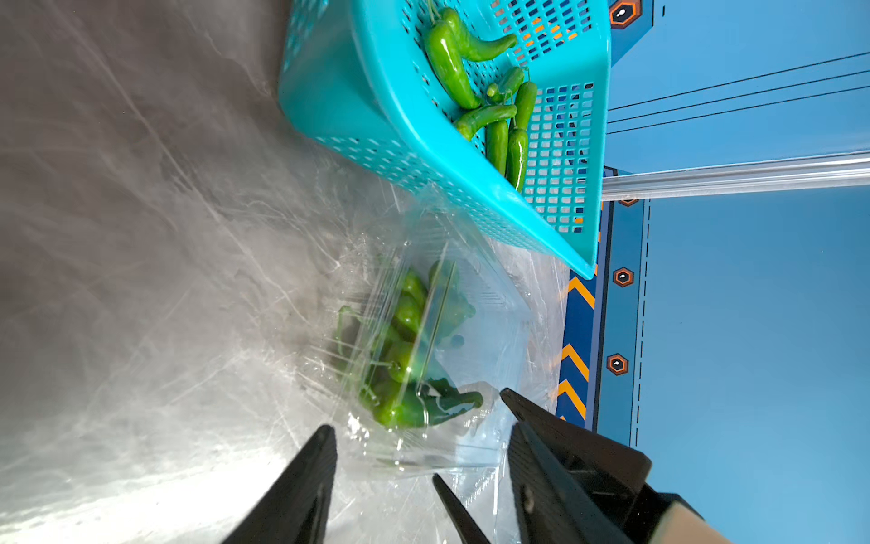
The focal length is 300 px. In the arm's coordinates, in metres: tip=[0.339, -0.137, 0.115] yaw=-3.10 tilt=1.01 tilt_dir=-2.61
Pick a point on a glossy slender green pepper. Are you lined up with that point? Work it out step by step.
Glossy slender green pepper: at (439, 42)
Where the gripper would land if it went straight down: (265, 369)
Gap right in the image: about 0.125 m
Gap up in the image: about 0.202 m
Image right, in the arm's axes = (cos(yaw), sin(yaw)) = (cos(-3.10), sin(-3.10)) = (-0.999, -0.042)
Image up, in the arm's axes = (-sin(yaw), cos(yaw)) = (0.042, -0.999)
Move = gap right * image right + gap up * image up = 0.125 * (-0.999, -0.042) + 0.202 * (0.042, -0.999) = (-0.116, -0.207) m
New position = tip + move = (0.339, -0.137) + (-0.116, -0.207) = (0.223, -0.344) m
Length of the move = sqrt((-0.116)^2 + (-0.207)^2) = 0.237 m
Lined up (within 0.02 m)? 0.237 >= 0.02, so no
